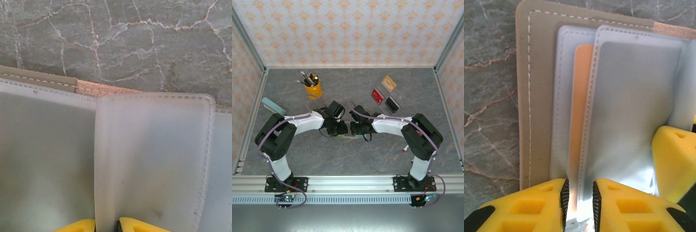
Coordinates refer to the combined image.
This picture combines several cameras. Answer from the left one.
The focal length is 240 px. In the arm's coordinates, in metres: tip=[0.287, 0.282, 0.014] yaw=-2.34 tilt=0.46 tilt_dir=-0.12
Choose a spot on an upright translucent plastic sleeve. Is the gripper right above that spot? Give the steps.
Upright translucent plastic sleeve: at (155, 160)
Spot straight below the gripper: (110, 228)
Error right in the picture ≈ 0.017 m
Error up in the picture ≈ 0.029 m
Picture right, in the arm's axes = (cos(yaw), sin(yaw)) = (cos(-2.34), sin(-2.34)) = (-0.696, -0.718)
Picture up, in the arm's axes = (-sin(yaw), cos(yaw)) = (0.718, -0.696)
Move = error right × picture right + error up × picture up = 0.017 × (-0.696, -0.718) + 0.029 × (0.718, -0.696) = (0.009, -0.032) m
New position = tip + move = (0.287, 0.282) + (0.009, -0.032) = (0.296, 0.250) m
Distance to move = √(0.009² + (-0.032)²) = 0.033 m
Lined up (within 0.02 m)? 0.033 ≥ 0.02, so no
